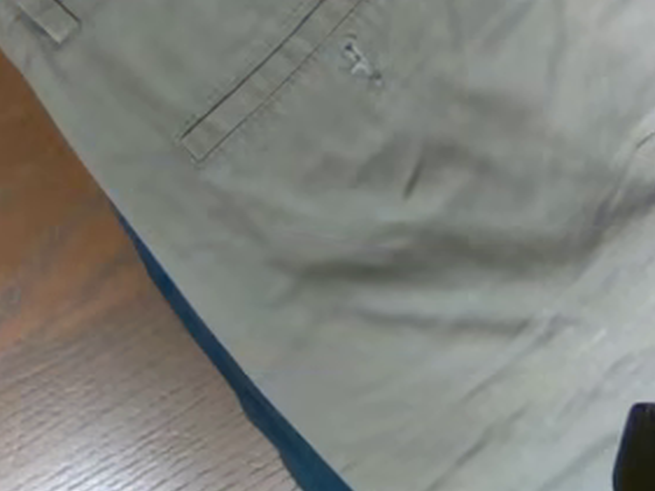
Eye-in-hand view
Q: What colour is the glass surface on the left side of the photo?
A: It is brown wood, not glass.
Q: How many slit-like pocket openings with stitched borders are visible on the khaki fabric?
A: There is one such pocket opening visible.
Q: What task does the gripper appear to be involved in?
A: It appears to be handling a garment laid on a table, possibly to fold or flatten it.
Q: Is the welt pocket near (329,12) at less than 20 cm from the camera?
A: No.
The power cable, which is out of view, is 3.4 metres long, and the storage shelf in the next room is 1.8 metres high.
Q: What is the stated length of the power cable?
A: The power cable is stated to be 3.4 metres long.
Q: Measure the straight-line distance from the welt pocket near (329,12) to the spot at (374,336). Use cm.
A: 12.0 cm.
